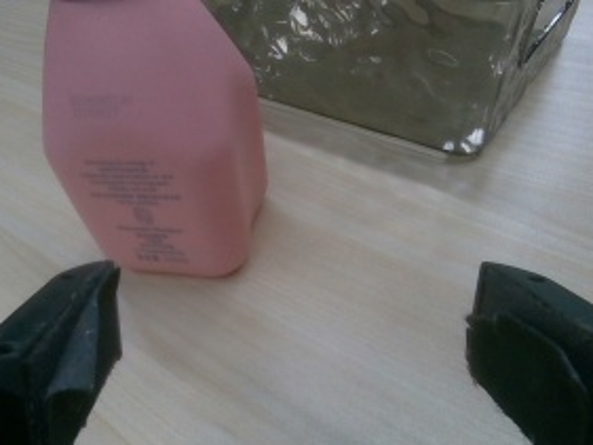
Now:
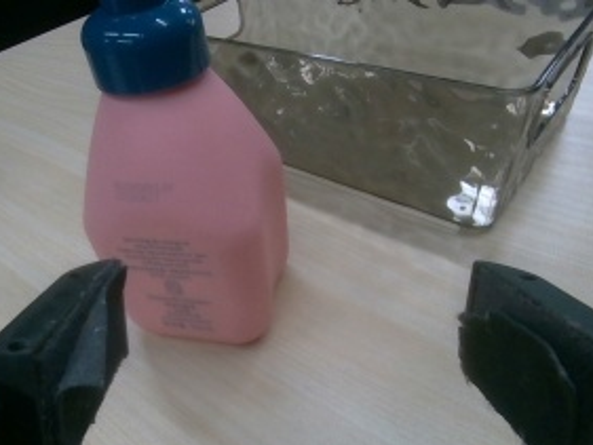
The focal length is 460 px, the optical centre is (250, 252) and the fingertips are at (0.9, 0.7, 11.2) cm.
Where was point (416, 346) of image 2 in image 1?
[400, 274]
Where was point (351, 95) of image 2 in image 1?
[330, 18]
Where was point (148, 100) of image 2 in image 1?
[101, 1]
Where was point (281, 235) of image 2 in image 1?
[258, 163]
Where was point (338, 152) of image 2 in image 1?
[320, 82]
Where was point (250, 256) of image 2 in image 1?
[220, 178]
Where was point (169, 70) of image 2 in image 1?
out of view
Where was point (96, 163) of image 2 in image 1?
[50, 76]
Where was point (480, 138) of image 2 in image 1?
[466, 54]
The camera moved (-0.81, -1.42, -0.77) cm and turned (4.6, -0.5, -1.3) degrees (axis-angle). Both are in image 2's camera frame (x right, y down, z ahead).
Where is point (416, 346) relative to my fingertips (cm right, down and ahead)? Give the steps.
In image 1: (400, 274)
Lens distortion: small
Without the rotation = (400, 274) rotated by (-4.6, 0.5, 1.3) degrees = (405, 315)
Disparity in y = 315 - 346 = -31 px
Pixels from centre = 315 - 252 = 63 px
Depth = (focal length * move down - pixels from centre * move ahead) / disparity = (460 * (-1.42) - 63 * (-0.77)) / (-31) = (-653.2 - (-48.51)) / (-31) = -604.69 / (-31) = 19.5 cm
Right of the camera = (x - centre x) * depth / focal length = (416 - 250) * 19.5 / 460 = 7.0 cm
Down from the camera = (y - centre y) * depth / focal length = (346 - 252) * 19.5 / 460 = 4.0 cm
From the fingertips = (right, down, depth) - fingertips = (7.0, 4.0, 19.5) - (0.9, 0.7, 11.2) = (6.1, 3.3, 8.3) cm
Between the fingers? no
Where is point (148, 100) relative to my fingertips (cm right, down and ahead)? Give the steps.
In image 1: (101, 1)
Lens distortion: small
Without the rotation = (101, 1) rotated by (-4.6, 0.5, 1.3) degrees = (116, 45)
Disparity in y = 45 - 100 = -55 px
Pixels from centre = 45 - 252 = -207 px
Depth = (focal length * move down - pixels from centre * move ahead) / disparity = (460 * (-1.42) - (-207) * (-0.77)) / (-55) = (-653.2 - 159.39) / (-55) = -812.59 / (-55) = 14.8 cm
Right of the camera = (x - centre x) * depth / focal length = (148 - 250) * 14.8 / 460 = -3.3 cm
Down from the camera = (y - centre y) * depth / focal length = (100 - 252) * 14.8 / 460 = -4.9 cm
From the fingertips = (right, down, depth) - fingertips = (-3.3, -4.9, 14.8) - (0.9, 0.7, 11.2) = (-4.2, -5.6, 3.6) cm
Between the fingers? no
